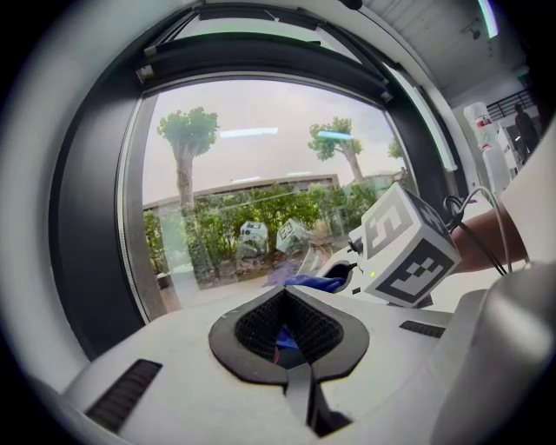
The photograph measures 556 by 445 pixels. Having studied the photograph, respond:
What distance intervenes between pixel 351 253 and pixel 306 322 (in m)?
0.136

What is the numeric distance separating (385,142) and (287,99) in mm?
389

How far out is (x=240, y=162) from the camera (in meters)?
0.289

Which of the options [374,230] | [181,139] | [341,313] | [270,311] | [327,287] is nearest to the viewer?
[341,313]

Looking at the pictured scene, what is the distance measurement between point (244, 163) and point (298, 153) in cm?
13.6

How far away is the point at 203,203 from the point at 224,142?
163 millimetres

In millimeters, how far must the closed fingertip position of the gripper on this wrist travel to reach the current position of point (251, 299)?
40

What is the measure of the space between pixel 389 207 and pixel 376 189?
33.1cm

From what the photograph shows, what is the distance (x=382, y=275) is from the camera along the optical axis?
80 mm

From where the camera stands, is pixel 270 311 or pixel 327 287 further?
pixel 327 287

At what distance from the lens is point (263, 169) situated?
295 millimetres

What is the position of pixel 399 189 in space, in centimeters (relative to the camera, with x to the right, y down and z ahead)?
(10.8, -2.8, 9.4)

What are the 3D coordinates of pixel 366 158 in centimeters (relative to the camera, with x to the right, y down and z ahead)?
(27.0, -19.4, 35.0)

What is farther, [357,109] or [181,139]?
[357,109]

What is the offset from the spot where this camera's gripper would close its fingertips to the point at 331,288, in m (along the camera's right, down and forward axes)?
(0.060, 0.037, 0.047)

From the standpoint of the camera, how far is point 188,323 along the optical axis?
0.050m

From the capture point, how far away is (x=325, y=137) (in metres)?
0.324

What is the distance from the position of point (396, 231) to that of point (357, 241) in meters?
0.076

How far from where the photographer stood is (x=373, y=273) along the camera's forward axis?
8.6 cm

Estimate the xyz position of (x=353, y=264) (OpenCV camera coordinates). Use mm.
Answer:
(103, 63, 167)

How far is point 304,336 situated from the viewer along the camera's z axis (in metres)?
0.076

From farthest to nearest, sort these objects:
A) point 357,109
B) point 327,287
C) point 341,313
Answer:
point 357,109 → point 327,287 → point 341,313

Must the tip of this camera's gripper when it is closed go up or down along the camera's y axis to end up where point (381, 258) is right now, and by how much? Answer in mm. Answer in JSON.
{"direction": "up", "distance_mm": 24}

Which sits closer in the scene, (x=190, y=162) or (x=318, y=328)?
(x=318, y=328)

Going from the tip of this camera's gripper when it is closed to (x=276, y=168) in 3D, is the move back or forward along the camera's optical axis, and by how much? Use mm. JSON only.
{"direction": "forward", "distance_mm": 189}

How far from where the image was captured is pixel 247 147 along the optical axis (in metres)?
0.291

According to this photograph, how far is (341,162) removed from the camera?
0.329 metres
